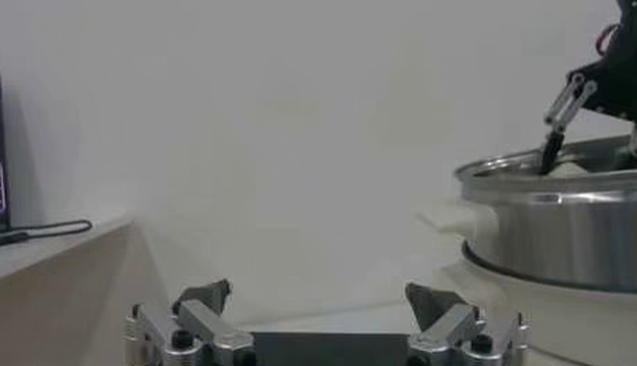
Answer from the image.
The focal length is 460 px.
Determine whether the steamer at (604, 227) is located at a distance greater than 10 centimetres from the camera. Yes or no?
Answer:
Yes
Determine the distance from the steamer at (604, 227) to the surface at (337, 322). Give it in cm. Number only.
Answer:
44.8
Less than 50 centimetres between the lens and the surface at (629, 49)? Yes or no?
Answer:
Yes
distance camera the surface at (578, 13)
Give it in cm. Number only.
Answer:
65.4
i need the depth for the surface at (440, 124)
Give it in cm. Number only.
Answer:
68.1
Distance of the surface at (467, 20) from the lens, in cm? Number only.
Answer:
66.4
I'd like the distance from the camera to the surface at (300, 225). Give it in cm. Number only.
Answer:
70.6
